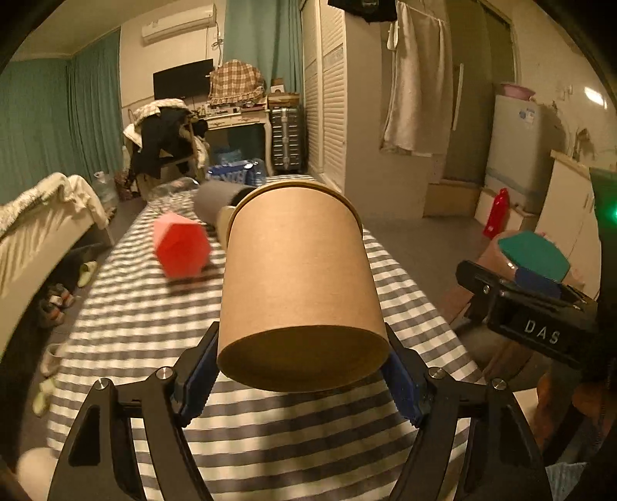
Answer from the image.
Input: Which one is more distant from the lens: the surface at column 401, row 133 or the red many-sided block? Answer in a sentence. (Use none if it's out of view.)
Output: The surface at column 401, row 133 is further.
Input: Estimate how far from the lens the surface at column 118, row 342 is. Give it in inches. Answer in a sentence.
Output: The camera is 6.8 inches from the surface at column 118, row 342.
